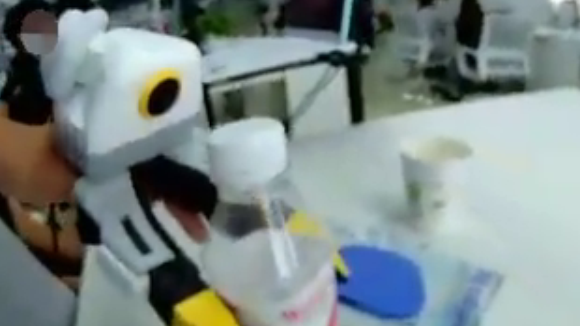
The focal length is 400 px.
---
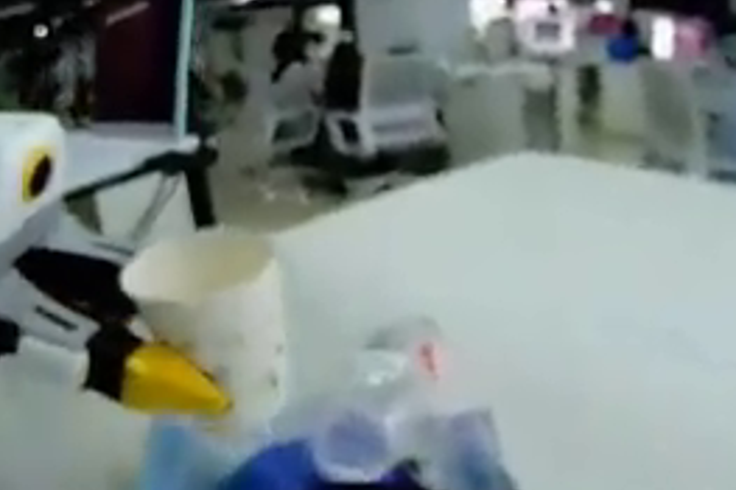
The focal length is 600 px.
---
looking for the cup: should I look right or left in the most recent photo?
Left
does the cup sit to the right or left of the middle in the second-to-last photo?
Right
